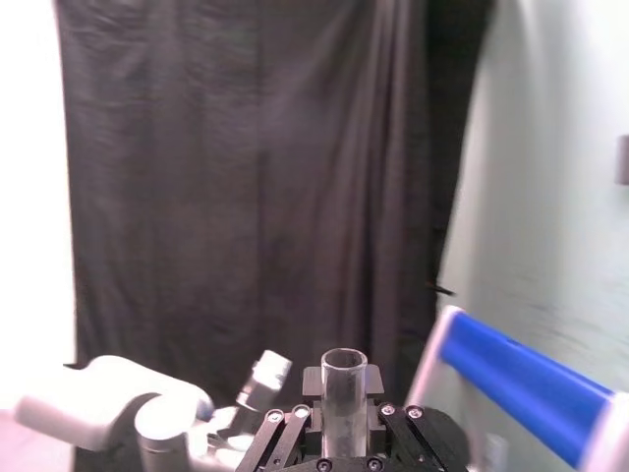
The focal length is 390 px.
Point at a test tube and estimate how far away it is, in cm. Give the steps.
Location: (339, 398)
Edges: (322, 402), (366, 402)
Apparent size = 366 - 322 = 44 px
True size: about 1.7 cm
Distance from the camera = focal length * true size / apparent size = 390 * 1.7 / 44 = 15.1 cm
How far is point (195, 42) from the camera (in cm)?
124.9
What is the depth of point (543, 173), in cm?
92.5
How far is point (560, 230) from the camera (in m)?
0.861
